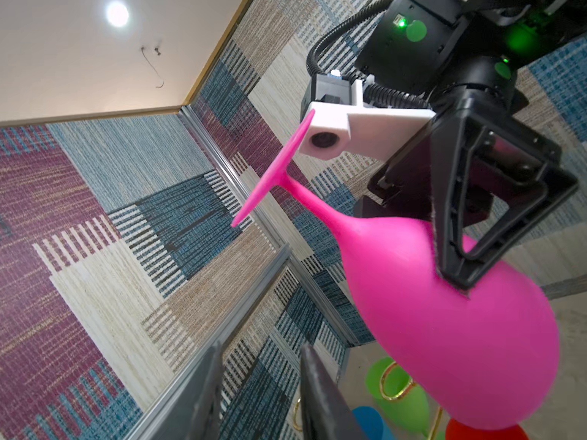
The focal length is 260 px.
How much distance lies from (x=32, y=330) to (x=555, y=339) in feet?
1.889

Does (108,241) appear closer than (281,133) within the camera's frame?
Yes

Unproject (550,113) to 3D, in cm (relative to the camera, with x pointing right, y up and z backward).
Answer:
(48.6, 19.2, -55.5)

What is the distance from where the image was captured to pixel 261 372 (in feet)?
2.109

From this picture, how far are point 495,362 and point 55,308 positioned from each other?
550 millimetres

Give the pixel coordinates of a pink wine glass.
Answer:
[443,328]

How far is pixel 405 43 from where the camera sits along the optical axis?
21.4cm

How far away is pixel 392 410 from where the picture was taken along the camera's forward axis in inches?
17.73

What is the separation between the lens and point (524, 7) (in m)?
0.197

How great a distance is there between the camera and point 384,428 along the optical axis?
0.408m

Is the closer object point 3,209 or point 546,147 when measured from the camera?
point 546,147

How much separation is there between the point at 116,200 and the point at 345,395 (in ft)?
2.478

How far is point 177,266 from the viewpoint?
58.0cm

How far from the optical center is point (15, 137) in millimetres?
420

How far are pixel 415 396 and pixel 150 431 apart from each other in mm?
427

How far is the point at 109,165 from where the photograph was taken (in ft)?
1.791

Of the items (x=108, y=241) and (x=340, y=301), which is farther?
(x=340, y=301)

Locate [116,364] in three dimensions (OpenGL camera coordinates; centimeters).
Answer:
(-31.2, -23.8, -41.8)
